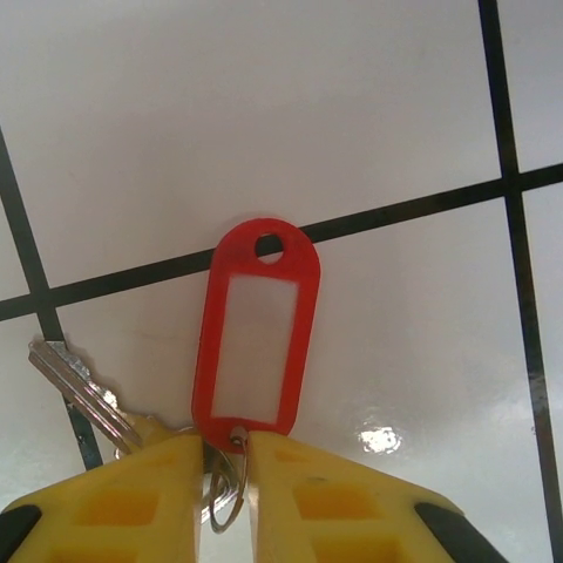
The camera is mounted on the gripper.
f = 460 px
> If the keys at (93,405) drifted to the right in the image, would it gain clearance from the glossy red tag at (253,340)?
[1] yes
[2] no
[2]
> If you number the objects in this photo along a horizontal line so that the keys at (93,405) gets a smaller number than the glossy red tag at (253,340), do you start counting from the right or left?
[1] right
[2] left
[2]
